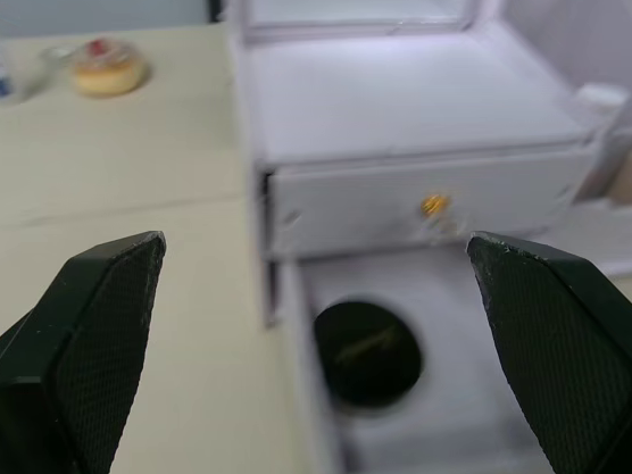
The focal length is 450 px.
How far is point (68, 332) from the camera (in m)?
0.060
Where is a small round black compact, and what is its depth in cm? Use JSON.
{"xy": [369, 351], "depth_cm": 20.2}
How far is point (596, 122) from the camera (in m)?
0.205
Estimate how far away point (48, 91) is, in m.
0.489
